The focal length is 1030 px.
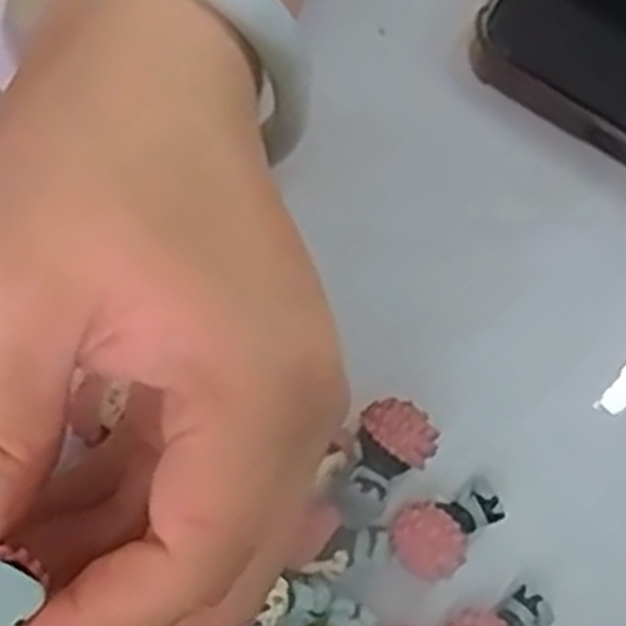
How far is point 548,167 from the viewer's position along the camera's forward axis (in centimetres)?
30.2

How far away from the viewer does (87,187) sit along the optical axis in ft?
0.544

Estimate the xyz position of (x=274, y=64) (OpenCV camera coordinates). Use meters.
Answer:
(-0.007, -0.045, 0.202)

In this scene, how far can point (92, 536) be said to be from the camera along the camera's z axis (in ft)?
0.594

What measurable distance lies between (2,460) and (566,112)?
0.636ft

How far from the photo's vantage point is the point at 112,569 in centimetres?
15.3

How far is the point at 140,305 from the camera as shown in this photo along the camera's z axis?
0.162 meters

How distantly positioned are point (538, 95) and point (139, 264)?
17.1 cm

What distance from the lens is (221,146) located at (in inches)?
6.95

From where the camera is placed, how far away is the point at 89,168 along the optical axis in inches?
6.59

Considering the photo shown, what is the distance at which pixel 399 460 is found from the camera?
25.1 cm

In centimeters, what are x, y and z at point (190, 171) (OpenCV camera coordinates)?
(-1.9, -2.2, 17.1)

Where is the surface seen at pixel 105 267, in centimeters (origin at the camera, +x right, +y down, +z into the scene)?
(-3.2, -0.7, 16.3)

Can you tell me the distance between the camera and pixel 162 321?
0.161 meters
